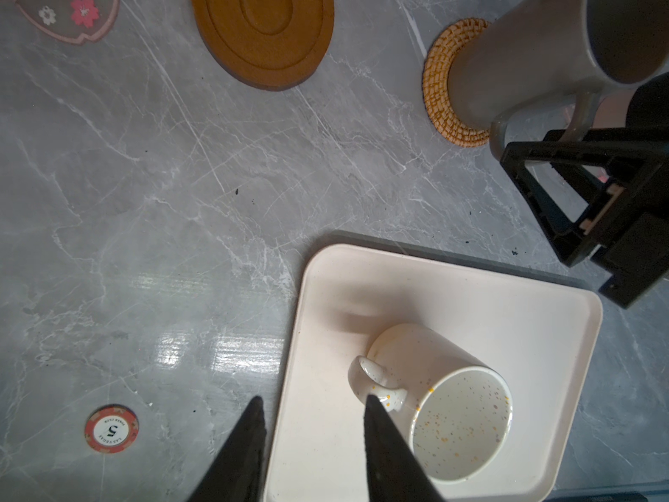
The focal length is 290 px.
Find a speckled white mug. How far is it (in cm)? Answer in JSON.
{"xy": [445, 436], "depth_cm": 24.8}
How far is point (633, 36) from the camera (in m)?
0.19
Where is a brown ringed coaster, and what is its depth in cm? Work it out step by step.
Location: (267, 39)
Opposite edges: (205, 45), (328, 45)
Size in pixels = 328 - 205 = 123 px
Physical size ≈ 9.6 cm
Depth = focal length × physical size / size in pixels = 290 × 9.6 / 123 = 22.6 cm
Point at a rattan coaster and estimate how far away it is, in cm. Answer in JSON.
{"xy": [467, 136], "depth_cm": 28.3}
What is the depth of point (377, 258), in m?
0.28
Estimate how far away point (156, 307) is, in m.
0.24
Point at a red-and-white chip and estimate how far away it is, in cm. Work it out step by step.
Location: (111, 428)
Opposite edges: (111, 405), (111, 453)
Size in pixels = 453 - 405 = 48 px
Physical size ≈ 4.1 cm
Depth = focal length × physical size / size in pixels = 290 × 4.1 / 48 = 24.8 cm
